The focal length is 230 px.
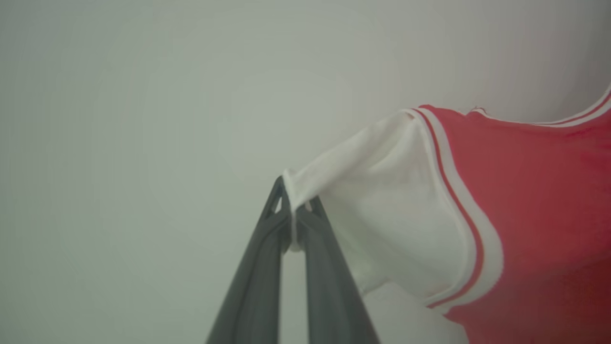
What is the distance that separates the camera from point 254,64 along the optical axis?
0.893ft

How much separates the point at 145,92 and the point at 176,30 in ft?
0.255

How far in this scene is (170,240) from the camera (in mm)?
276

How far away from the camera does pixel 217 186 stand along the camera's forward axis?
0.280 m

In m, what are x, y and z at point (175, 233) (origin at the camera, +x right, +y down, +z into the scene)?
(-0.154, 0.083, 0.276)

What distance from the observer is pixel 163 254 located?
10.84 inches

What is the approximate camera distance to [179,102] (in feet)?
0.878

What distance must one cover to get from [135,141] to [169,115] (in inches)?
1.93

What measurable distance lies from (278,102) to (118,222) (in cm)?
23.5

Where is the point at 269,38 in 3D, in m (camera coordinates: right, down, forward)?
(-0.040, -0.146, 0.271)

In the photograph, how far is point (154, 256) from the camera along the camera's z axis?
0.899 ft

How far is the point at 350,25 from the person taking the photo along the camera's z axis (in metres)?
0.278

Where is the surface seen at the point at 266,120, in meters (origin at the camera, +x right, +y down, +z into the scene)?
(-0.045, -0.053, 0.280)

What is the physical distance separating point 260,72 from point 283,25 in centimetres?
6.1

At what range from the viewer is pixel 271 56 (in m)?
0.273

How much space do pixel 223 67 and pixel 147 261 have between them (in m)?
0.248

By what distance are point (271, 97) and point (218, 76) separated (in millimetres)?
64

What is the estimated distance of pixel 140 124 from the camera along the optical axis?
0.864 feet
